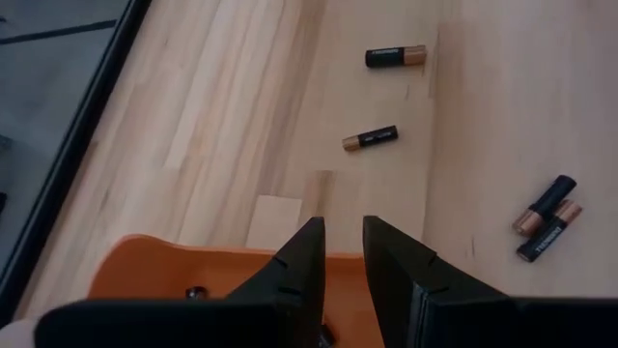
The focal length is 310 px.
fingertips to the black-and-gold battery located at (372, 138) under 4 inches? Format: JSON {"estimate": false}
